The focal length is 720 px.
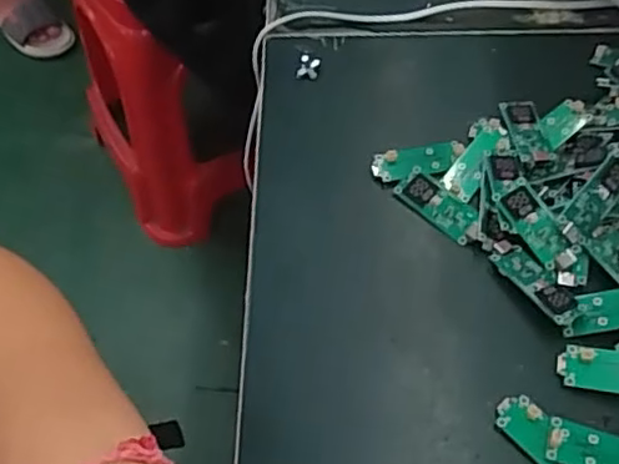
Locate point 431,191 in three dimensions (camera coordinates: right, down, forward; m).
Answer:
(0.063, -0.021, 0.375)

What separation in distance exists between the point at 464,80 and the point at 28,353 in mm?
296

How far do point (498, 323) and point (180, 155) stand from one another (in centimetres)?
91.6

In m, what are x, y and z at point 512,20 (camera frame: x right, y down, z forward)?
(0.127, -0.133, 0.454)

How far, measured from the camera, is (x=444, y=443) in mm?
307

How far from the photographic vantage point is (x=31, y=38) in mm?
1539

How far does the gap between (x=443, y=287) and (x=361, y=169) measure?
0.276 feet

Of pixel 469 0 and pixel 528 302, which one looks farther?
pixel 469 0

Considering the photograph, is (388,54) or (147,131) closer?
(388,54)

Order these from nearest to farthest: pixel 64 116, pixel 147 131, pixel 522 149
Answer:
pixel 522 149 → pixel 147 131 → pixel 64 116

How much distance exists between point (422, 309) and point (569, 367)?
0.069 metres

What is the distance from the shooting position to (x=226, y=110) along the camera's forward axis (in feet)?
3.527

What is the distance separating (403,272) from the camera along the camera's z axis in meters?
0.356

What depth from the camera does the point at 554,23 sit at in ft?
1.486

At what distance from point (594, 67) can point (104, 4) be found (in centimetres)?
75.1

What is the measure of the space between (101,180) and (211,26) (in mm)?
637

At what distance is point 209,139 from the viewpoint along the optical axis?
1139mm

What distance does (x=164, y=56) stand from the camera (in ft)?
3.421

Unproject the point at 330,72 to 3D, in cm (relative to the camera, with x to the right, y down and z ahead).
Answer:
(1.3, -9.7, 43.8)

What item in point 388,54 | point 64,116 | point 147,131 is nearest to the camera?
point 388,54

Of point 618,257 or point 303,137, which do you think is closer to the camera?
point 618,257

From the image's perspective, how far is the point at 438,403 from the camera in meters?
0.316

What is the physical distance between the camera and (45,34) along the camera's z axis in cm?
154.3
